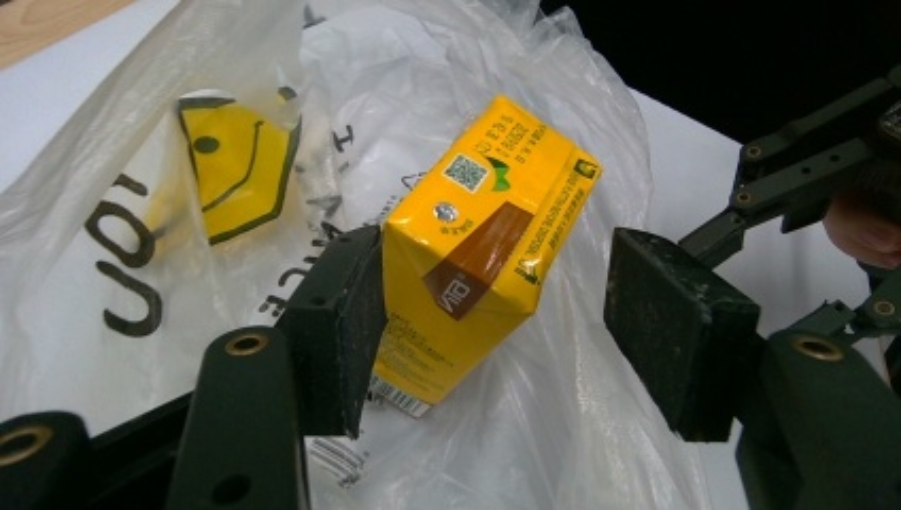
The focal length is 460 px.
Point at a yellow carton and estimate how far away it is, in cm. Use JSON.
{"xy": [479, 224], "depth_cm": 10.9}
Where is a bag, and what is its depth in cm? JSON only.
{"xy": [545, 436], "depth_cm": 19.6}
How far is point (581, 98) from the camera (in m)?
0.239
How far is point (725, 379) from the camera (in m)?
0.073
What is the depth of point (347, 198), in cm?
23.1
